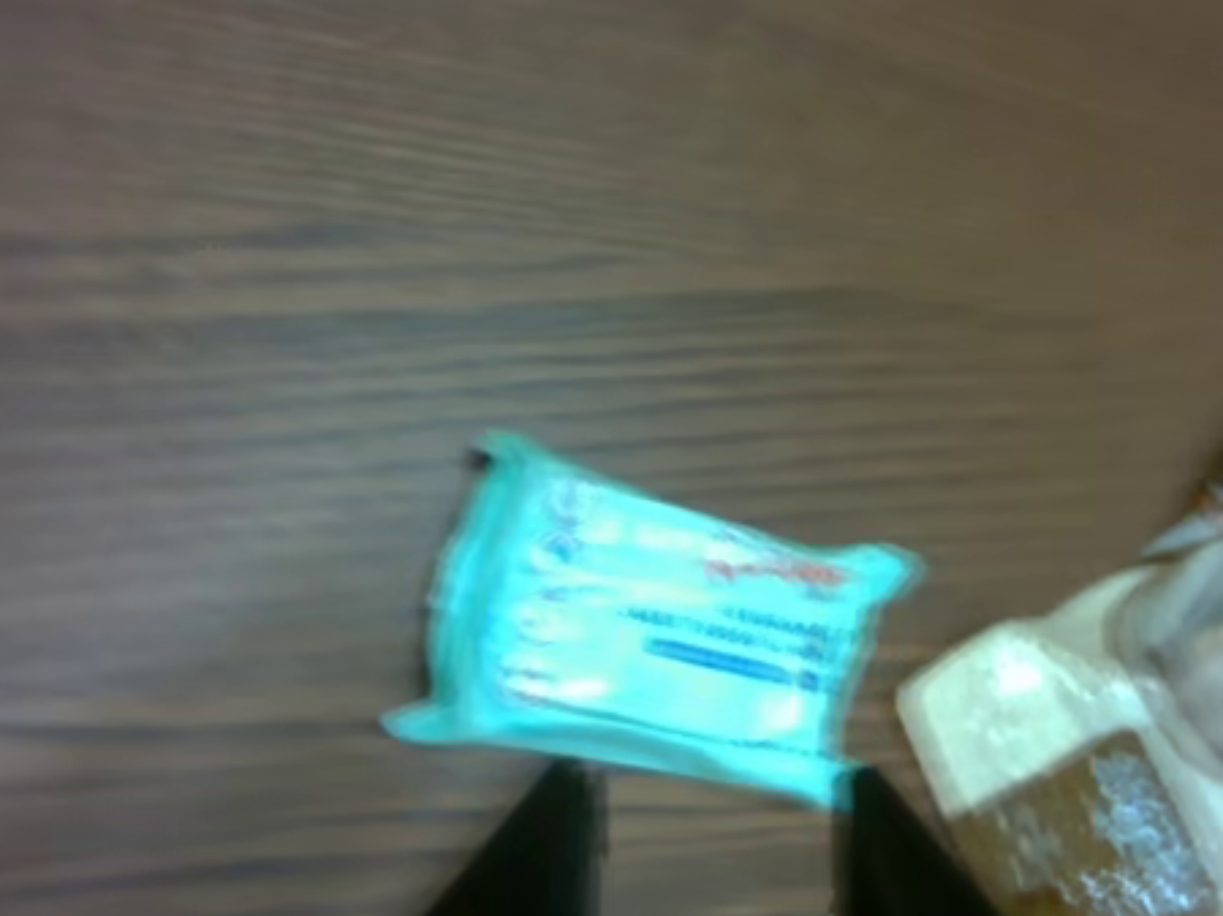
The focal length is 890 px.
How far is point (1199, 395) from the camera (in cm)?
35.6
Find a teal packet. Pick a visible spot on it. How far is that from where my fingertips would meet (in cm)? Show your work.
Where the fingertips would meet: pixel (738, 809), depth ≈ 9.5 cm
Teal packet: pixel (653, 637), depth ≈ 24.5 cm
Forward = object depth - fingertip depth = 24.5 - 9.5 = 15.0 cm
Right of the fingertips ≈ -2.4 cm
Down from the fingertips ≈ 0.7 cm
Straight-line distance = √(forward² + right² + down²) = √(15.0² + (-2.4)² + 0.7²) = 15.2 cm
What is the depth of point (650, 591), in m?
0.247
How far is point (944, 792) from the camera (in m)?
0.273
